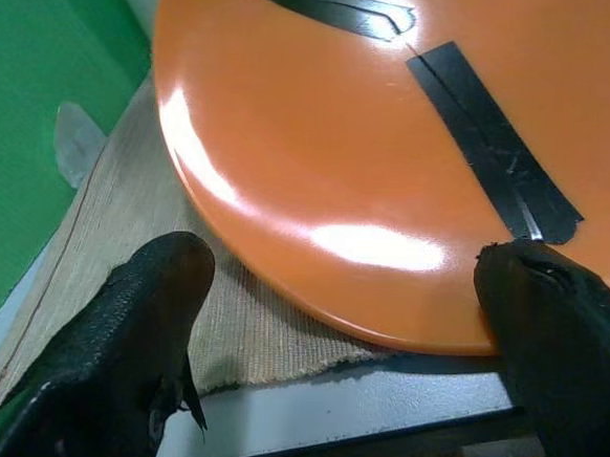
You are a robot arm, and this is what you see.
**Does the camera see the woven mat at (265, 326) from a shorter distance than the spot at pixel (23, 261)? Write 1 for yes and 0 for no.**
1

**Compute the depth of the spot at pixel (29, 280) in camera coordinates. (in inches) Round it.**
8 in.

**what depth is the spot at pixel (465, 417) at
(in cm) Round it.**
10 cm.

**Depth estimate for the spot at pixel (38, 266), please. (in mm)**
200 mm.

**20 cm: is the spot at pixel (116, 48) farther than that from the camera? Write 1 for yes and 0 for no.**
1

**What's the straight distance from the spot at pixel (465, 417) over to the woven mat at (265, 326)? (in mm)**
61 mm.

